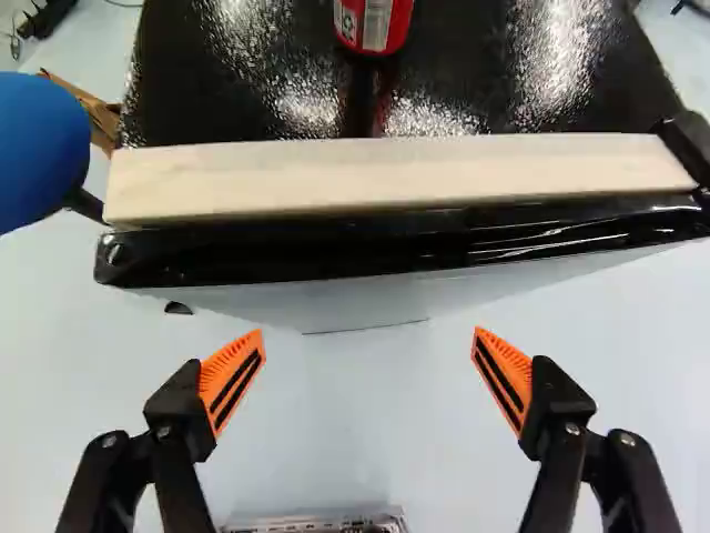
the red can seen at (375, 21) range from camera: 19 cm
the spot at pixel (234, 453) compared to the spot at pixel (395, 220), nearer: the spot at pixel (395, 220)
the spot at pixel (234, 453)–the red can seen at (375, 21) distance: 101 cm
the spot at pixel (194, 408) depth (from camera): 11 cm
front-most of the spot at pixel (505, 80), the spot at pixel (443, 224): the spot at pixel (443, 224)
